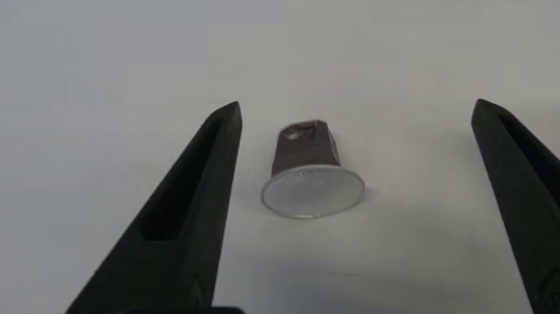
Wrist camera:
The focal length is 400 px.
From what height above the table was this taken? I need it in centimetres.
15.8 centimeters
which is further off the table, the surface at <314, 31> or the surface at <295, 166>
the surface at <295, 166>
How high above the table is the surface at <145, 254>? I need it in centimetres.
9.4 centimeters
